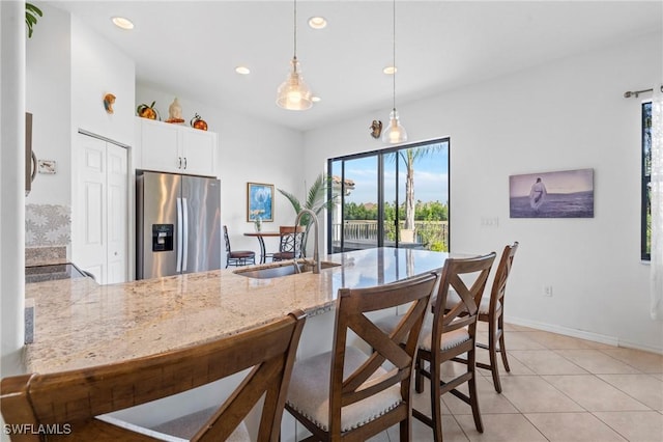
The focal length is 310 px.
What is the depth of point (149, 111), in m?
3.594
